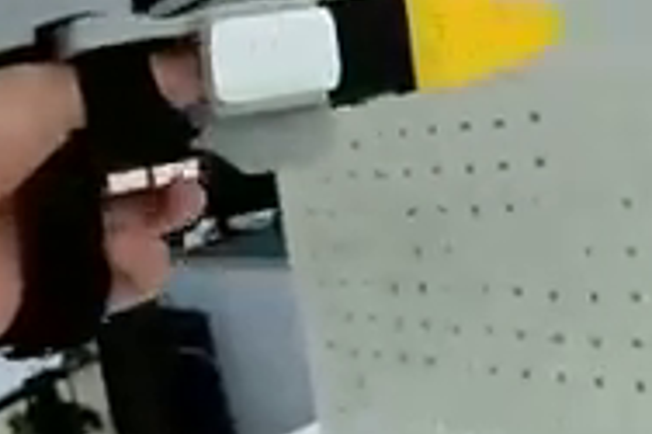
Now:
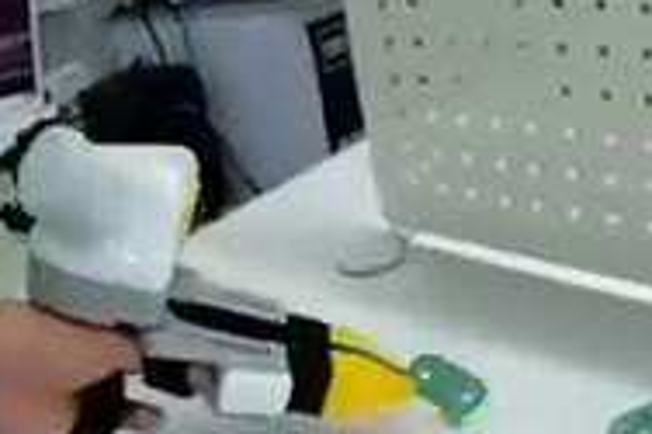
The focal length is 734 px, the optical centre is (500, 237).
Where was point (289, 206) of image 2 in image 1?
out of view
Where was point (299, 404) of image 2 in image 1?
out of view
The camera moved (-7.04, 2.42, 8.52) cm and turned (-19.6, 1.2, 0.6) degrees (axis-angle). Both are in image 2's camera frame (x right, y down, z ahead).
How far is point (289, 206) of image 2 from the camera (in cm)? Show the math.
Same point in image 1: out of view, so can't triangulate
Estimated depth ≈ 63.1 cm
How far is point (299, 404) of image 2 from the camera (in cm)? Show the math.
Same point in image 1: out of view, so can't triangulate
Estimated depth ≈ 30.8 cm
